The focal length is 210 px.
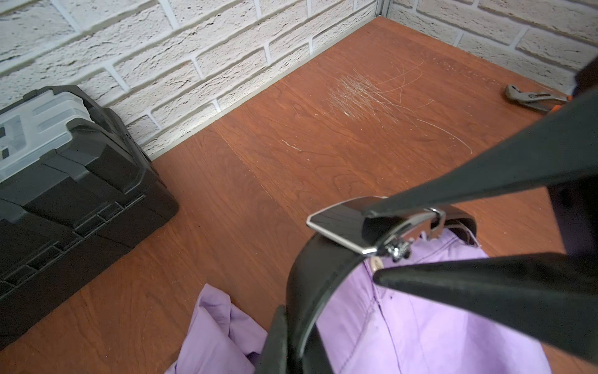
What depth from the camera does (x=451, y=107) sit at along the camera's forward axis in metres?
0.46

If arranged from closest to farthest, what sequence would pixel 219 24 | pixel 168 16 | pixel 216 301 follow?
pixel 216 301
pixel 168 16
pixel 219 24

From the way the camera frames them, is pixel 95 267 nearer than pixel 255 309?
No

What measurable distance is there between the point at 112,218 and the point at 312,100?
44.1 cm

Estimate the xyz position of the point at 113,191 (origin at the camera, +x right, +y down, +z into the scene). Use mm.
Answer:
(-243, -2, 282)

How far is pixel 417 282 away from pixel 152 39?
1.698 feet

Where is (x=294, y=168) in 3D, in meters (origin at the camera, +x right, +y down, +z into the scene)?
(-0.001, -0.045, 0.424)

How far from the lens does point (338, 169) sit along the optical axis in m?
0.41

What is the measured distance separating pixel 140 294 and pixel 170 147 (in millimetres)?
316

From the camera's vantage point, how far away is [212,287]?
0.32 m

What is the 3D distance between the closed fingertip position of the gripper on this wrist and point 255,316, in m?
0.25

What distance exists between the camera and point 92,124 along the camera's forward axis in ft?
0.89

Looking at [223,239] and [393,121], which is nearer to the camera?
[223,239]

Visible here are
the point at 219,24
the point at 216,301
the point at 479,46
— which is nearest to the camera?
the point at 216,301

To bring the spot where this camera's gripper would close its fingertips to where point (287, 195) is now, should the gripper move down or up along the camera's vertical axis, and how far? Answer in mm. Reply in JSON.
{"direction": "up", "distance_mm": 45}

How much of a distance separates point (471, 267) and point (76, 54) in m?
0.53

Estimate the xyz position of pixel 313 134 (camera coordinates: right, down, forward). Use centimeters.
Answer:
(4.1, -12.0, 46.0)

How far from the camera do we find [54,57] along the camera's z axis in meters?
0.32

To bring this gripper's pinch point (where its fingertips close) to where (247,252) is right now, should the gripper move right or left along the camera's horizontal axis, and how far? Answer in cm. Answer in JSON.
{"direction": "left", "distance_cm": 7.9}

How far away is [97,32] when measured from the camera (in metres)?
0.33

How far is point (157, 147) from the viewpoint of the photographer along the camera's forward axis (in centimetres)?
50.5

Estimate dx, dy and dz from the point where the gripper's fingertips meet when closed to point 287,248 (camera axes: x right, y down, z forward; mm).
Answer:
(-12, 36, 254)

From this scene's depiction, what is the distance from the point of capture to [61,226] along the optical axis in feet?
0.86

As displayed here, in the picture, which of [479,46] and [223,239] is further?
[479,46]

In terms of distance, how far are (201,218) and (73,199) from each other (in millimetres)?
171

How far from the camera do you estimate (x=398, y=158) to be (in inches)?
16.17

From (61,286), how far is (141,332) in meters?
0.14
